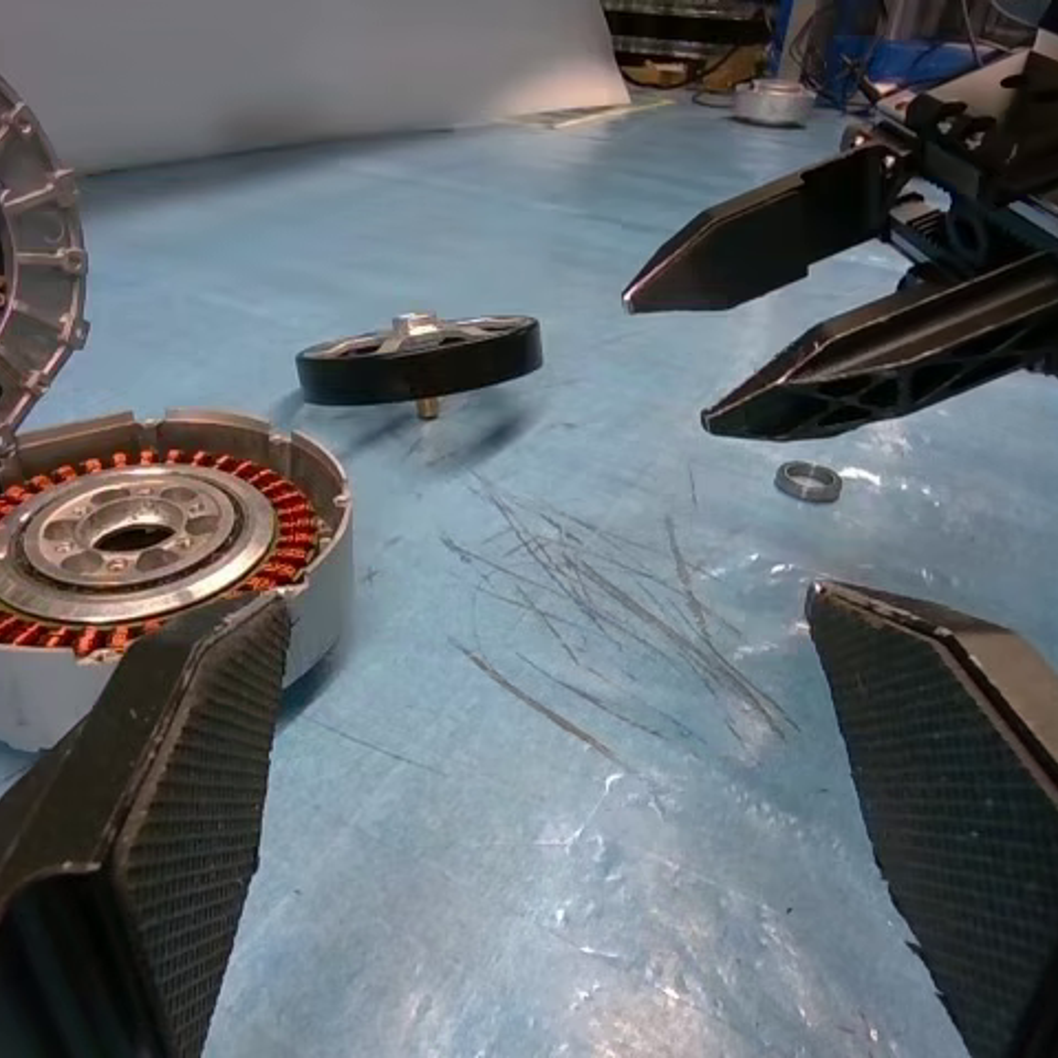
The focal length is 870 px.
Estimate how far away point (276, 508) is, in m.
0.202
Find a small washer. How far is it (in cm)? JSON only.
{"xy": [810, 477], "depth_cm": 29.8}
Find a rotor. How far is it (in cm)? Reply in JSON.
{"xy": [419, 360], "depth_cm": 27.1}
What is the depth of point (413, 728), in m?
0.197
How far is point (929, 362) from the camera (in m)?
0.169
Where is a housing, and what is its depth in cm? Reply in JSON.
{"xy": [117, 563], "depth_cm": 17.7}
